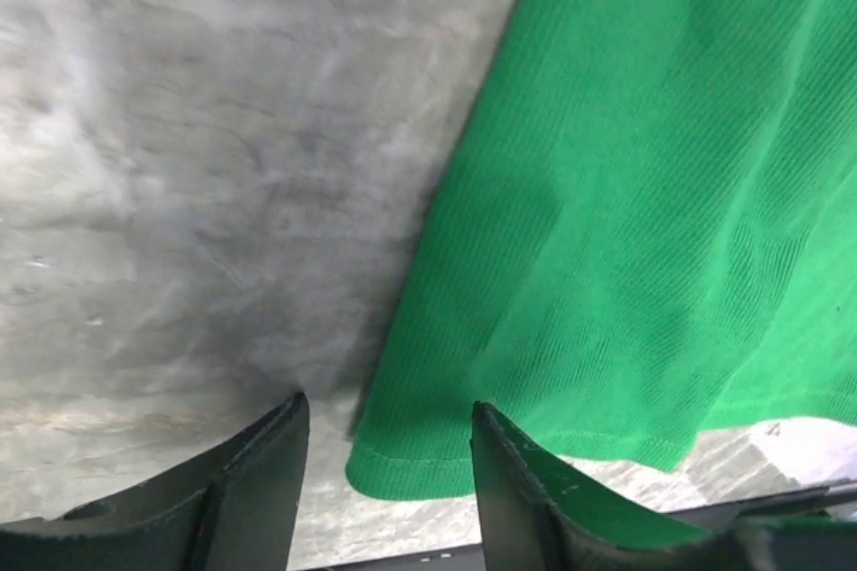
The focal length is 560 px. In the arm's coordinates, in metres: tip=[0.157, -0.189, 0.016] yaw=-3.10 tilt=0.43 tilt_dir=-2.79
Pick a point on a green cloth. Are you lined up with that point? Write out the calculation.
Green cloth: pixel (637, 277)
Spot straight below the gripper: (384, 403)
Offset right in the image ≈ 0.077 m
Offset up in the image ≈ 0.022 m
Image right, in the arm's axes = (cos(yaw), sin(yaw)) = (cos(-3.10), sin(-3.10)) = (-0.999, -0.042)
Image up, in the arm's axes = (-sin(yaw), cos(yaw)) = (0.042, -0.999)
Move = offset right × image right + offset up × image up = 0.077 × (-0.999, -0.042) + 0.022 × (0.042, -0.999) = (-0.076, -0.025) m
Goal = tip + move = (0.157, -0.189) + (-0.076, -0.025) = (0.081, -0.214) m
Length of the move = √((-0.076)² + (-0.025)²) = 0.080 m
Lined up (within 0.02 m)? 0.080 ≥ 0.02, so no
